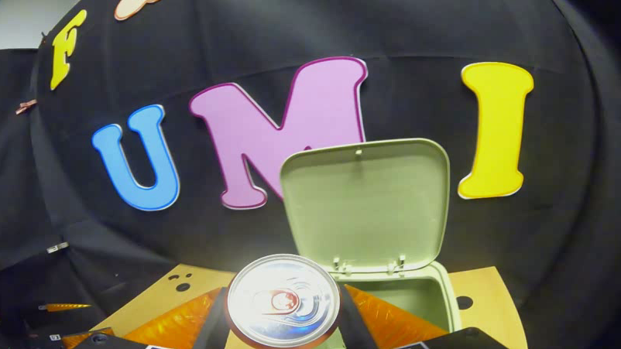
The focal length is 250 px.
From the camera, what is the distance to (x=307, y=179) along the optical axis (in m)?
0.277

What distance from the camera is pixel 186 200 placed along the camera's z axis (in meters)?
0.567

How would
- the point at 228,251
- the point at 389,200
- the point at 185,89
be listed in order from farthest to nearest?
the point at 228,251
the point at 185,89
the point at 389,200

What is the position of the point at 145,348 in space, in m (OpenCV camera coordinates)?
(-0.056, 0.070, 0.051)

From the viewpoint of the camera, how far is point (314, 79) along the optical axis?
391mm

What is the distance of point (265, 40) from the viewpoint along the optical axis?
0.381m

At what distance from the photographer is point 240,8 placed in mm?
360

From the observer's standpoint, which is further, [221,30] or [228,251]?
[228,251]

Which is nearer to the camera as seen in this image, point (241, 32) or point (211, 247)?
point (241, 32)

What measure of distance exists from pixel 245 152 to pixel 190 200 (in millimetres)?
231

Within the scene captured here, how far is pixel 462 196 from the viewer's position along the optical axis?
423mm

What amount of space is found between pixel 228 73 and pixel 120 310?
2.820 feet

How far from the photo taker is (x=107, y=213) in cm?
62.2

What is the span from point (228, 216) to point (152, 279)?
22.11 inches

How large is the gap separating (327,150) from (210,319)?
0.682ft

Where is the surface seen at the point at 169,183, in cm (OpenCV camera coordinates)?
(-34.2, 2.3, 54.1)

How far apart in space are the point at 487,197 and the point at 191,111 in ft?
2.099

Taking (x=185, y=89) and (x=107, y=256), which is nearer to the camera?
(x=185, y=89)

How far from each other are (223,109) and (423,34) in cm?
40.0

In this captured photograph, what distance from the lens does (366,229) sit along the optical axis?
0.941 feet

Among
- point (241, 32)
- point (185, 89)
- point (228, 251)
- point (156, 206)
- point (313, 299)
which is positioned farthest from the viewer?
point (228, 251)

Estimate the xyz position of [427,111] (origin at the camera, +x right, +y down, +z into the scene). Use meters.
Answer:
(0.200, -0.121, 0.375)

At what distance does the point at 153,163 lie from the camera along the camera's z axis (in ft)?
1.697
